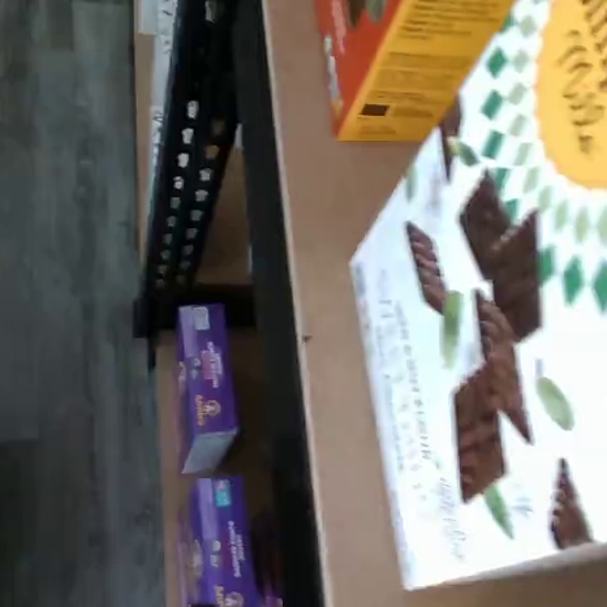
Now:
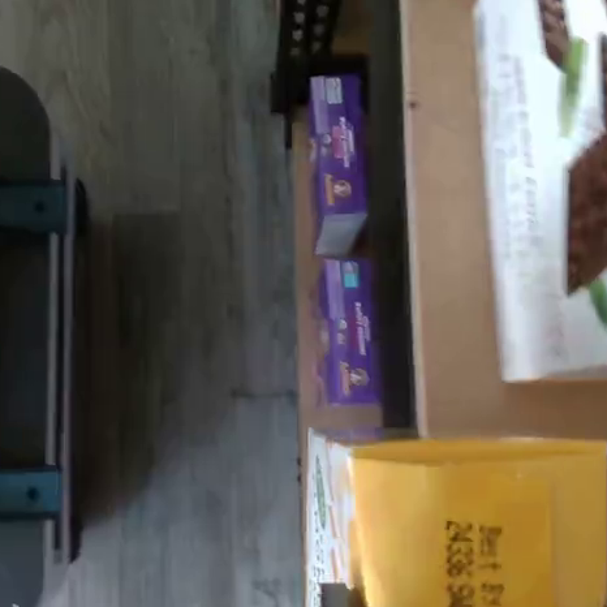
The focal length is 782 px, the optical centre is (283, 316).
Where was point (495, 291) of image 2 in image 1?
[391, 502]
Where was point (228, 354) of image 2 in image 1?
[88, 588]
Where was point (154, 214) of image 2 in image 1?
[11, 439]
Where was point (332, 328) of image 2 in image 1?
[206, 550]
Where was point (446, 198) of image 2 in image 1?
[341, 418]
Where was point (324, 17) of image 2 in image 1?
[190, 254]
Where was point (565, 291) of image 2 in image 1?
[461, 498]
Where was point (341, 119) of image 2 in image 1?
[209, 343]
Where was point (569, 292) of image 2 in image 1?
[465, 499]
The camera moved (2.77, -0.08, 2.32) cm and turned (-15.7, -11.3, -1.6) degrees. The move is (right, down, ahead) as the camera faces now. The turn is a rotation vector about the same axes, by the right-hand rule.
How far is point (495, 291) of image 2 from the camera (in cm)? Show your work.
Same point in image 1: (391, 502)
Lens distortion: small
Corrected for the turn = (391, 502) rotated by (15.7, 11.3, 1.6) degrees = (548, 292)
Disparity in x = 548 − 495 = 53 px
Pixels from centre = 548 − 283 = 265 px
Depth = (focal length × move right − pixels from centre × move ahead) ÷ disparity = (782 × 2.77 − 265 × 2.32) ÷ 53 = (2166.14 − 614.8) ÷ 53 = 1551.34 ÷ 53 = 29.3 cm
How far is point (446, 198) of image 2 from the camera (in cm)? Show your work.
Same point in image 1: (341, 418)
Lens distortion: small
Corrected for the turn = (341, 418) rotated by (15.7, 11.3, 1.6) degrees = (502, 205)
Disparity in x = 502 − 446 = 56 px
Pixels from centre = 502 − 283 = 219 px
Depth = (focal length × move right − pixels from centre × move ahead) ÷ disparity = (782 × 2.77 − 219 × 2.32) ÷ 56 = (2166.14 − 508.08) ÷ 56 = 1658.06 ÷ 56 = 29.6 cm
